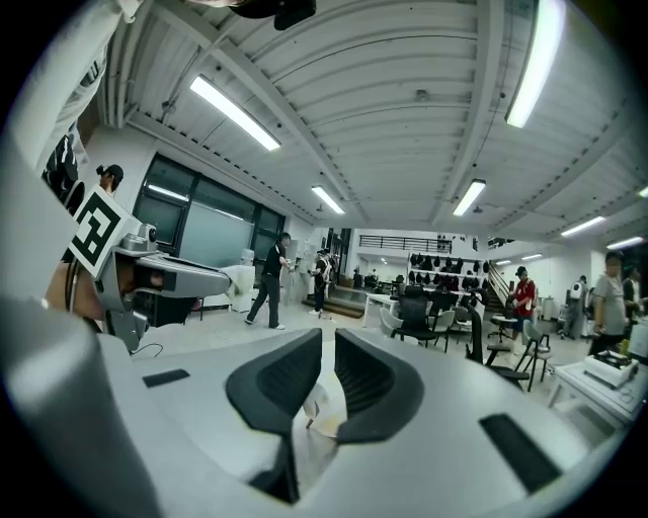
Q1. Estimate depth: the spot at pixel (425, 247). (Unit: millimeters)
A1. 5020 millimeters.

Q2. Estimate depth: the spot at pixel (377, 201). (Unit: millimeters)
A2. 3329 millimeters.

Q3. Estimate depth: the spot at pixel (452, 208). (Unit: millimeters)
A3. 2752 millimeters.

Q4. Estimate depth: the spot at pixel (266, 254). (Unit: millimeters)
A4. 4181 millimeters.

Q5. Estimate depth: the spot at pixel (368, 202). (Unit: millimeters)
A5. 3485 millimeters.

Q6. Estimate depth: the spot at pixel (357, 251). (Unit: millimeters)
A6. 5547 millimeters.

